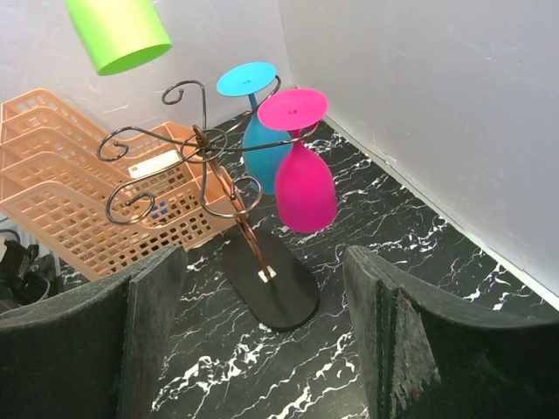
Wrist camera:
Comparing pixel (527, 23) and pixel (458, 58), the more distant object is pixel (458, 58).
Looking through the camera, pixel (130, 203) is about 69.4 centimetres away.
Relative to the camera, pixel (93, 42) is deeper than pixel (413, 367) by 24.1 centimetres.
